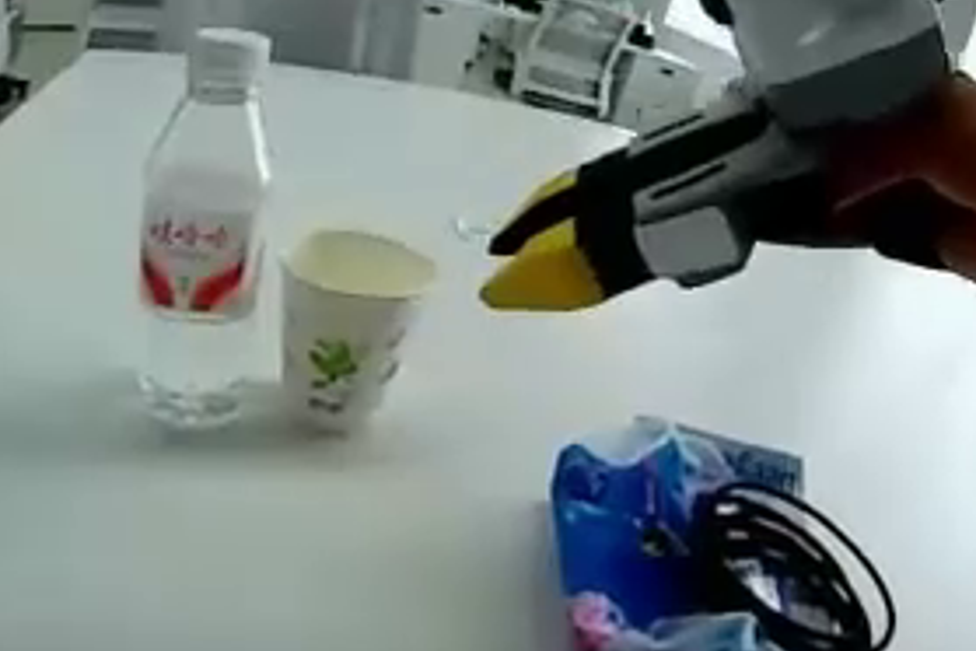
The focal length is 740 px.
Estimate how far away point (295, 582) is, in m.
0.271
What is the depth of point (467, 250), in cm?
56.3
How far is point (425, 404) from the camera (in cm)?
38.7
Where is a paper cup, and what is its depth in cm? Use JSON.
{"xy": [334, 348], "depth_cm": 31.4}
